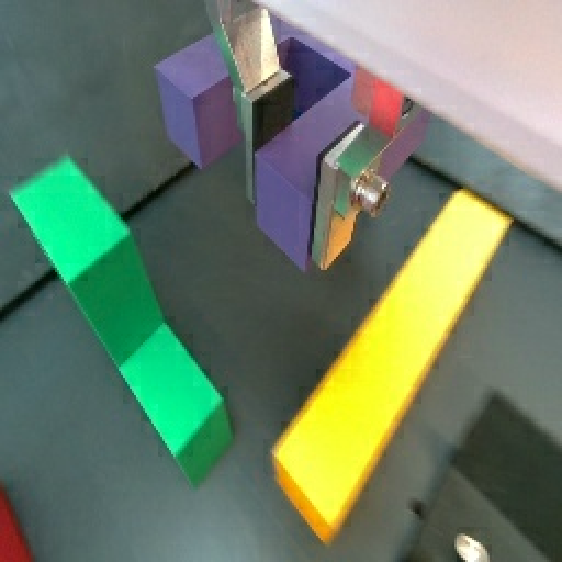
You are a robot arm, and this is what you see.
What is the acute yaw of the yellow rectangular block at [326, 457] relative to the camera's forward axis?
~43 deg
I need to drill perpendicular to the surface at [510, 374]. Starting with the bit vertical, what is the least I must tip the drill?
~0 deg
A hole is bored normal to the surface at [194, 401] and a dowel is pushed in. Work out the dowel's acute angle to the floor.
~88 deg
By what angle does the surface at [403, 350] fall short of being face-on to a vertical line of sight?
~1 deg
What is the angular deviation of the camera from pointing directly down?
~38 deg
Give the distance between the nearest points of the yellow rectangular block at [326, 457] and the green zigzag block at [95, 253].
~2.8 cm
